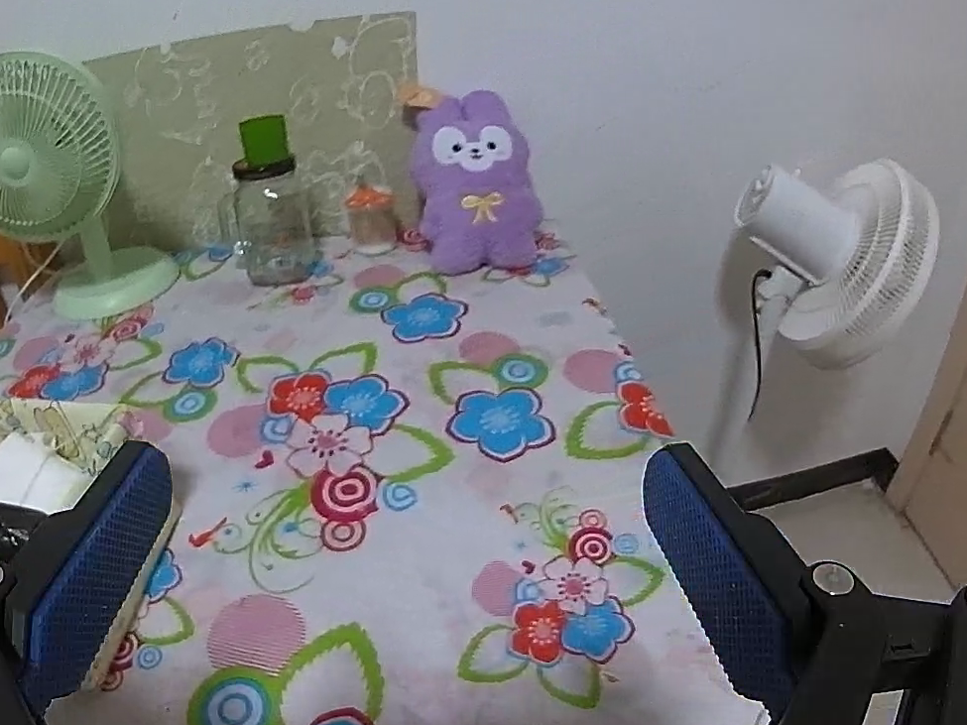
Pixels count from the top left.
Q: If the camera panned right, would the white fan's distance from the centre of the view grow? Answer in JSON.
A: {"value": "no"}
Q: Which way in the image would the white fan need to slide to cover the purple plush rabbit, left or right? Answer in JSON.
A: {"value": "left"}
